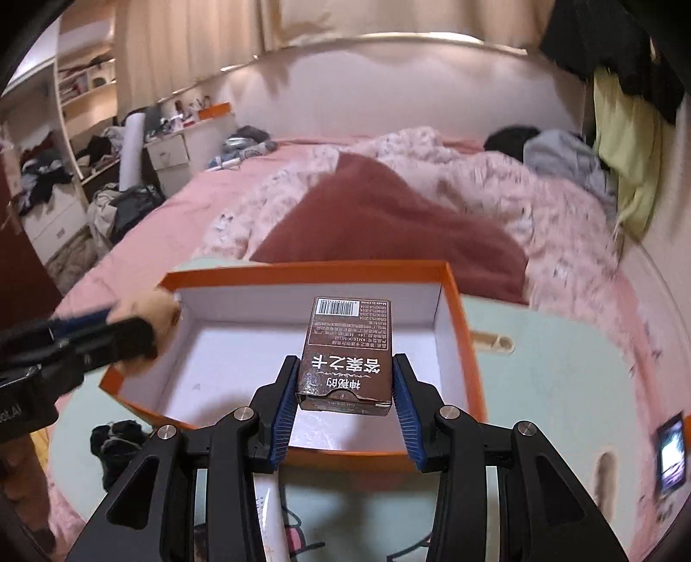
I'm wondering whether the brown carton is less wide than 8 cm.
yep
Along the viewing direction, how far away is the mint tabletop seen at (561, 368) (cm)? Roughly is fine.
around 17 cm
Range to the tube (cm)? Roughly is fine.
around 12 cm
